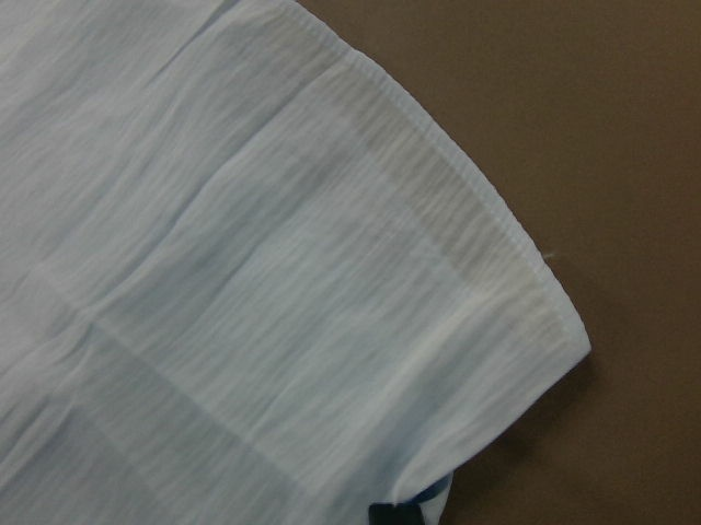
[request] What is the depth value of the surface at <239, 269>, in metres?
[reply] 0.195 m
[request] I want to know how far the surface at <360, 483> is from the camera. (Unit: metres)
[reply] 0.163 m
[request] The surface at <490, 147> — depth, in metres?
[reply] 0.194 m
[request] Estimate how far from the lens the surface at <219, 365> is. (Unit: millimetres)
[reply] 185 mm
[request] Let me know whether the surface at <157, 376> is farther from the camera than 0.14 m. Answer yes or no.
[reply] yes
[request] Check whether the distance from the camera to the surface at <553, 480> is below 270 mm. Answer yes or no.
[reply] yes
